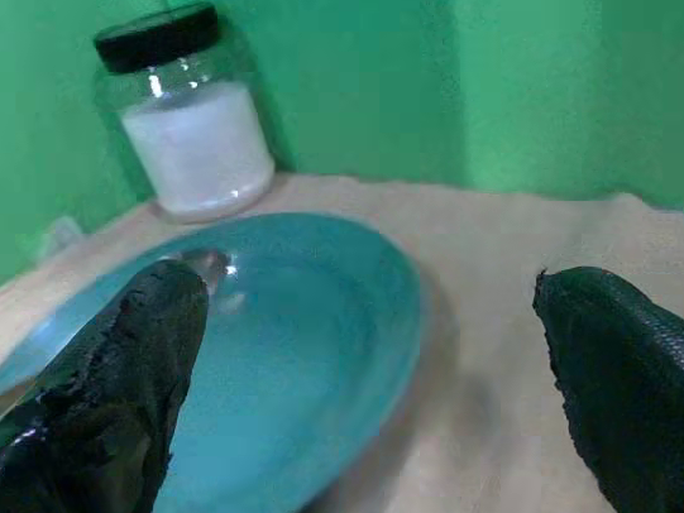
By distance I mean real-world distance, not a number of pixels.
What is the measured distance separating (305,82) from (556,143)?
19.5 centimetres

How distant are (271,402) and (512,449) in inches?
4.16

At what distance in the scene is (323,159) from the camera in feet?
1.413

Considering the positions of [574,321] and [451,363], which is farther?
[451,363]

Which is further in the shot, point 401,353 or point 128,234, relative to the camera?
point 128,234

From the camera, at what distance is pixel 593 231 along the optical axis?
290mm

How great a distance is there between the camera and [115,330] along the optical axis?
71mm

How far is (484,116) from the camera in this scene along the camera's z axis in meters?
0.322

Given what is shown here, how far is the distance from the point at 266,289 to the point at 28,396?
246 millimetres

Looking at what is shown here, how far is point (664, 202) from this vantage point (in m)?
0.285

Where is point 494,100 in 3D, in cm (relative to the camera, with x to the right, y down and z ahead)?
(9.4, -9.6, 31.2)

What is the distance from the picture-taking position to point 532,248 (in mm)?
291

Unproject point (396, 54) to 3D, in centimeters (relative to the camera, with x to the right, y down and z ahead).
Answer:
(3.6, -13.4, 33.6)

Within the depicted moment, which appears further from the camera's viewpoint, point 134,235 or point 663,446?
point 134,235

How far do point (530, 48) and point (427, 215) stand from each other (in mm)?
119

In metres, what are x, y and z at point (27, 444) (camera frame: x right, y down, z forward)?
(-0.034, 0.020, 0.055)

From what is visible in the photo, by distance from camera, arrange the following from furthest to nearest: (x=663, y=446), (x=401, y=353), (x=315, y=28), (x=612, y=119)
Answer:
(x=315, y=28)
(x=612, y=119)
(x=401, y=353)
(x=663, y=446)

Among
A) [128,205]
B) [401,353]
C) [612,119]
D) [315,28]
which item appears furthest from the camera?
[128,205]

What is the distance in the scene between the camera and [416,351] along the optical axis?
208mm

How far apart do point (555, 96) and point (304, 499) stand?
249mm

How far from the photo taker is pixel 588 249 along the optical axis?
0.278 metres

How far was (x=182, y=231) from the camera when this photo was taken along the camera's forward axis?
16.35 inches

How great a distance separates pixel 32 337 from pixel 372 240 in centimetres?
20.3
